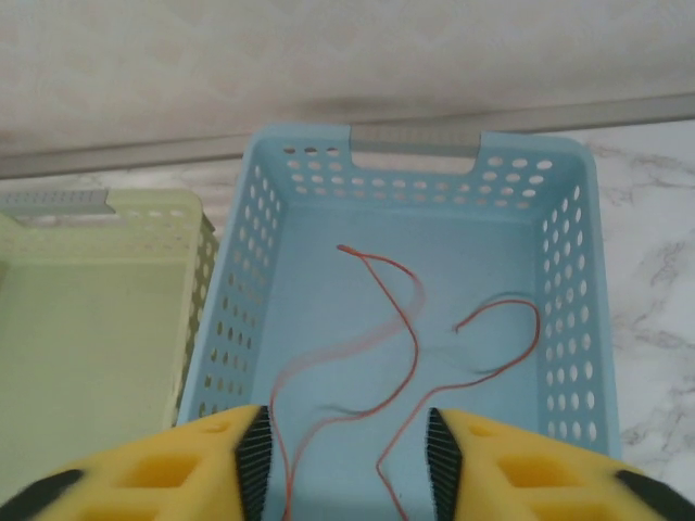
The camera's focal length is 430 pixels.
<question>Name the horizontal direction in the image that the pale green basket at (x=104, y=270) should be moved to align with the gripper.</question>
<answer>right</answer>
<question>in this photo, which way does the pale green basket at (x=104, y=270) have to slide to end up at the blue basket at (x=507, y=227): right or left?</question>
<answer>right</answer>
